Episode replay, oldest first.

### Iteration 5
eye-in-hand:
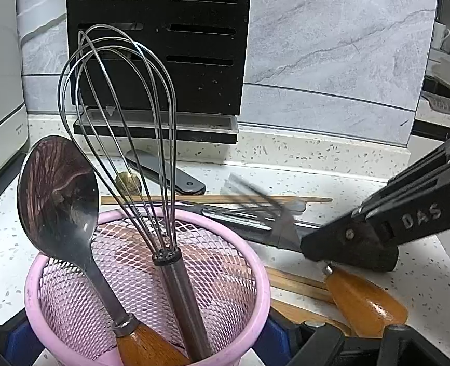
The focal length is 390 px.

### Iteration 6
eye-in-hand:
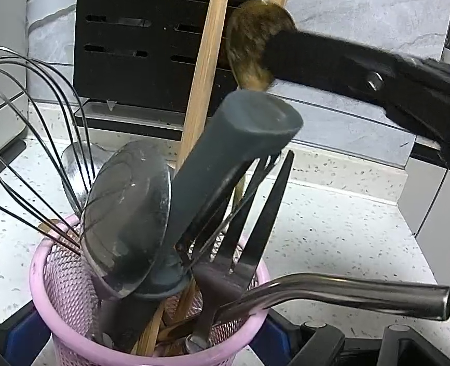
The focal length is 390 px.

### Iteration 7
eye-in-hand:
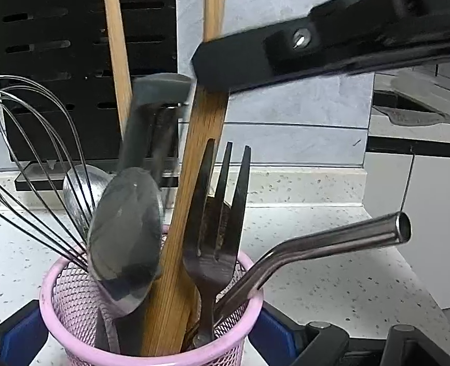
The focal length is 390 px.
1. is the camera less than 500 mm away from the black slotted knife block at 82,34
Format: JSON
{"value": true}
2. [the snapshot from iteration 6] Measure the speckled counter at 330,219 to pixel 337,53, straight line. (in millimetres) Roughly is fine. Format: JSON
{"value_mm": 227}
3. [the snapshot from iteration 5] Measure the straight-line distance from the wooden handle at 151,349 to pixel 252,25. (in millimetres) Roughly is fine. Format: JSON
{"value_mm": 284}
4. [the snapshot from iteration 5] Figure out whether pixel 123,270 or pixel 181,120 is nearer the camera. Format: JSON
{"value": "pixel 123,270"}
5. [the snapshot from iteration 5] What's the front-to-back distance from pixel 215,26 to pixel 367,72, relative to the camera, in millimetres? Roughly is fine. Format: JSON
{"value_mm": 66}
